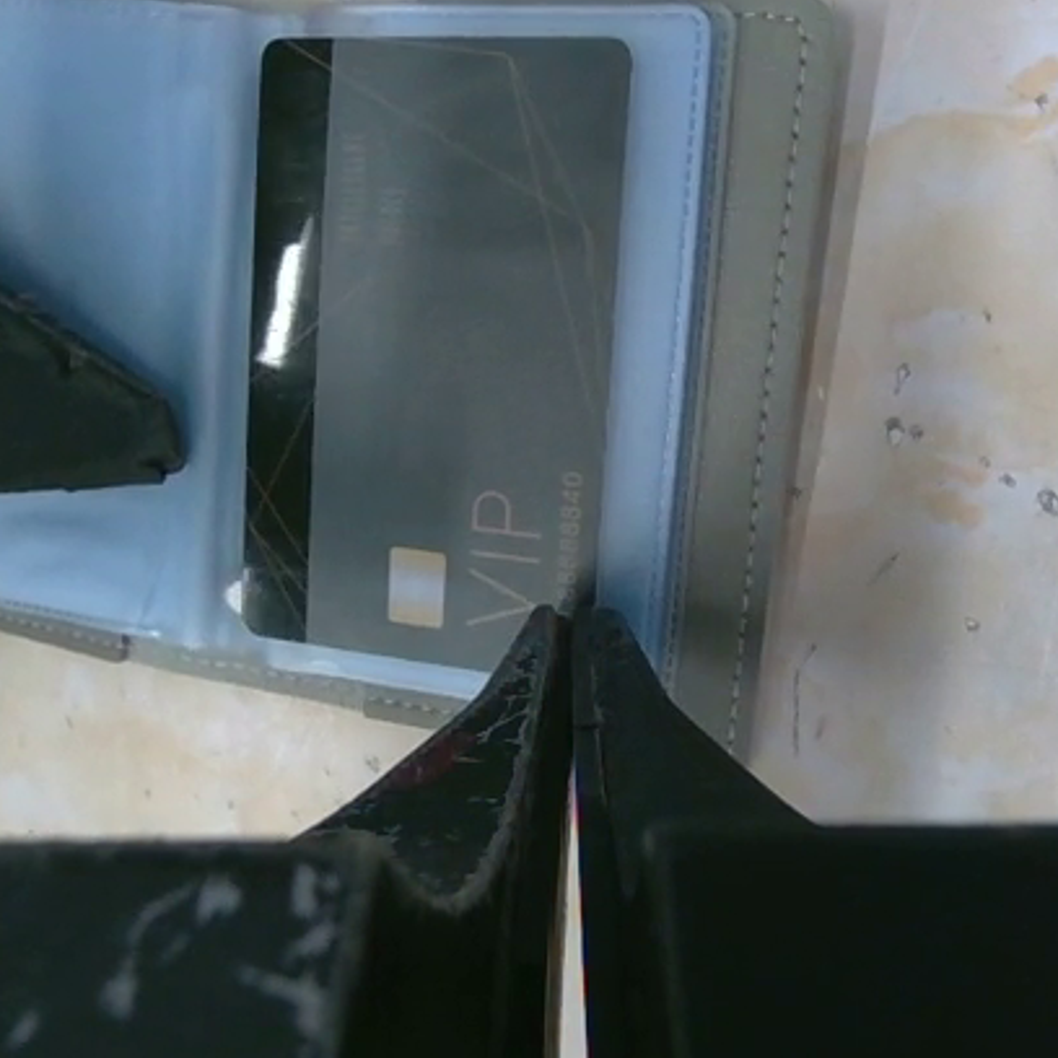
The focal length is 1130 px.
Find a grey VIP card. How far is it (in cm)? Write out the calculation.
Position in the image: (436, 141)
Endpoints: (414, 659), (448, 40)
Size in pixels = sqrt((448 - 414)^2 + (659 - 40)^2) = 620 px
True size ≈ 8.4 cm
Distance = focal length * true size / size in pixels = 1130 * 8.4 / 620 = 15.3 cm
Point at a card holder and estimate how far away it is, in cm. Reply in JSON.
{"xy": [47, 110], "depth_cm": 16.4}
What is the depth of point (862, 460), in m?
0.15
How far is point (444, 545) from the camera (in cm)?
15.5
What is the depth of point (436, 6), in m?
0.15
